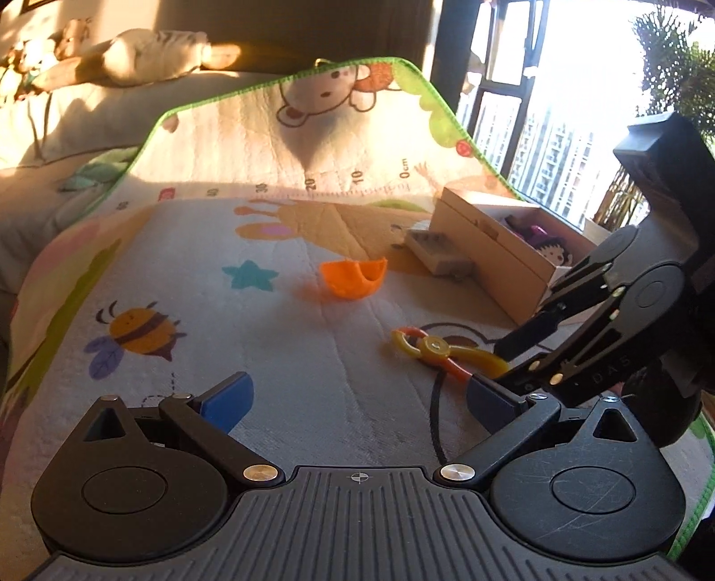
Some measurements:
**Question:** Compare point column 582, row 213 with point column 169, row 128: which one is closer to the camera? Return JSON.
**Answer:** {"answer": "point column 169, row 128"}

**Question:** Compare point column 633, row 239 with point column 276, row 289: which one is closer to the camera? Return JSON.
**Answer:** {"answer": "point column 633, row 239"}

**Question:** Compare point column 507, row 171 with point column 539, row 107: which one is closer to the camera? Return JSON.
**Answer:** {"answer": "point column 539, row 107"}

